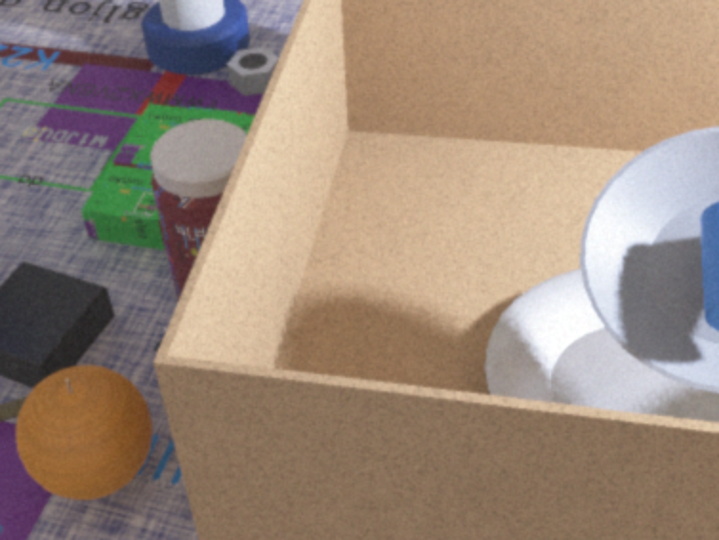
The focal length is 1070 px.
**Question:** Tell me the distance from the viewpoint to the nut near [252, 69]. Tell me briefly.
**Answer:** Approximately 0.892m.

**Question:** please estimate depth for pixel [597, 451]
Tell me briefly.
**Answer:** Close to 0.447m.

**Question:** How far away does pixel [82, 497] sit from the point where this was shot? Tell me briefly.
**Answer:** Depth: 0.586m.

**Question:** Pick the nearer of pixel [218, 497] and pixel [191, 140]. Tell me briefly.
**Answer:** Pixel [218, 497] is nearer the lens.

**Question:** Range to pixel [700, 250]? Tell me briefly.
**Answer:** Roughly 0.587m.

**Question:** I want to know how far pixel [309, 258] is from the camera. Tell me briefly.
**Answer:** Close to 0.749m.

